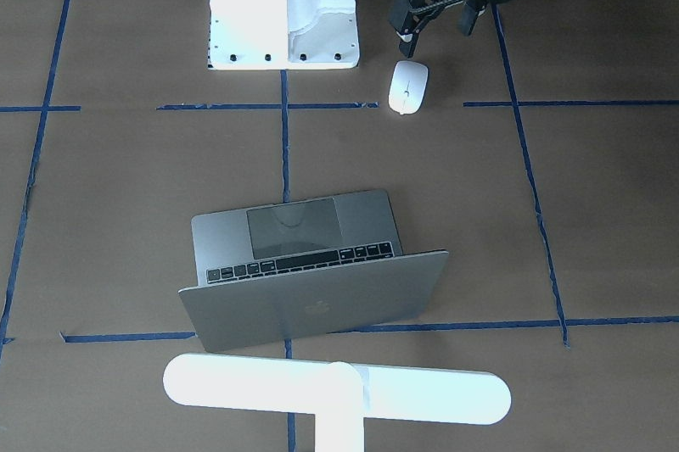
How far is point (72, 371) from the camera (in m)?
0.803
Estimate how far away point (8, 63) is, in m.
1.011
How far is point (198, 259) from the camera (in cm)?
87.3
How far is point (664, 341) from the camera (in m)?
0.850
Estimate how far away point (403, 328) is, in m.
0.845
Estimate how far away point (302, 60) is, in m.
1.021
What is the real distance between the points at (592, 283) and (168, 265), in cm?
63.9
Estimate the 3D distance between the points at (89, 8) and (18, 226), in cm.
44.9
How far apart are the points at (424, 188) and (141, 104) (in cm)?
49.3
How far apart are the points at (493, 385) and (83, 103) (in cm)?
82.8
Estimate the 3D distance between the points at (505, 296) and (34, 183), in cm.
74.8
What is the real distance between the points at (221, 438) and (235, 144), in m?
0.467
